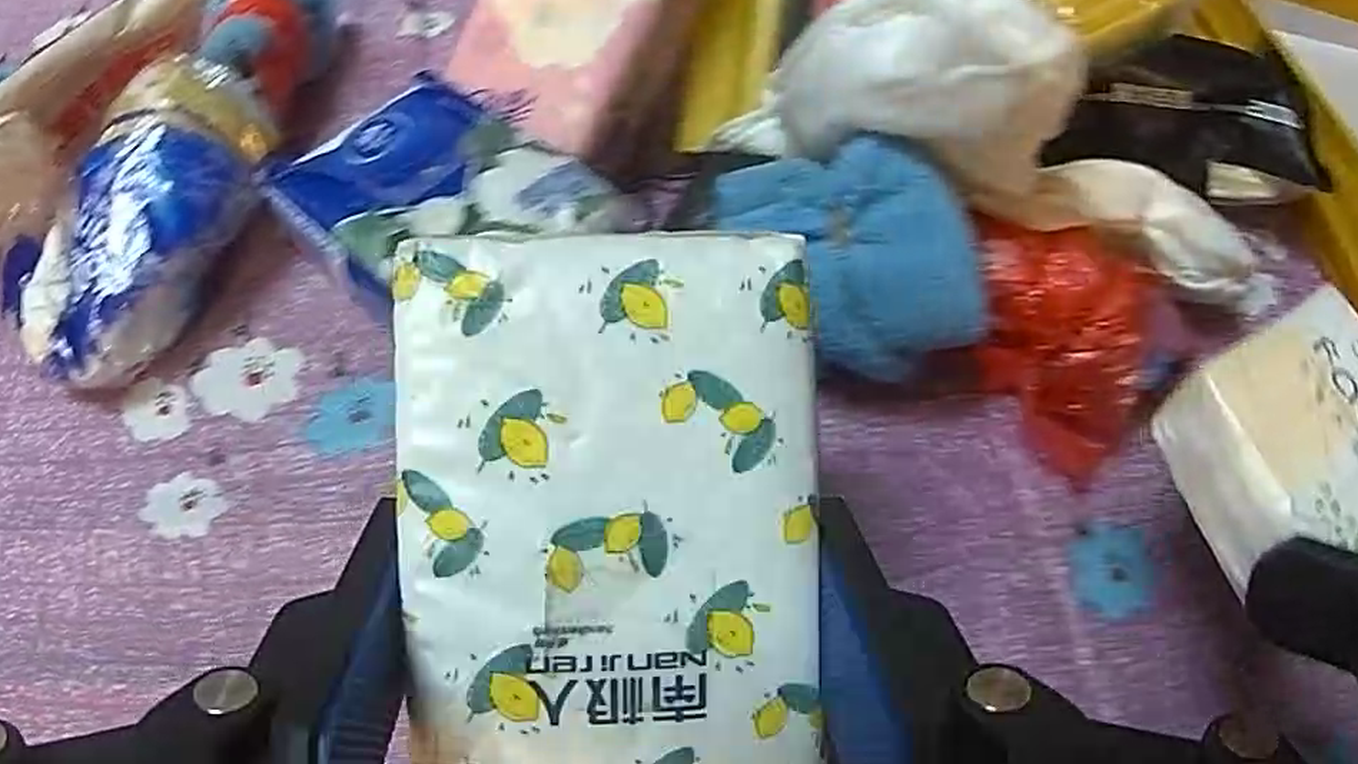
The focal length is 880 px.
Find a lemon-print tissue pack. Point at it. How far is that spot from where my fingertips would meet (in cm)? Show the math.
Where the fingertips would meet: at (610, 518), depth ≈ 13.1 cm
Lemon-print tissue pack: at (610, 515), depth ≈ 10.0 cm
Forward = object depth - fingertip depth = 10.0 - 13.1 = -3.1 cm
Right of the fingertips ≈ 0.0 cm
Down from the fingertips ≈ -0.9 cm
Distance = √(forward² + right² + down²) = √((-3.1)² + 0.0² + (-0.9)²) = 3.2 cm
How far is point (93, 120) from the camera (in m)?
0.205
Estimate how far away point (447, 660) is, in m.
0.095
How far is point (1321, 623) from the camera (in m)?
0.090
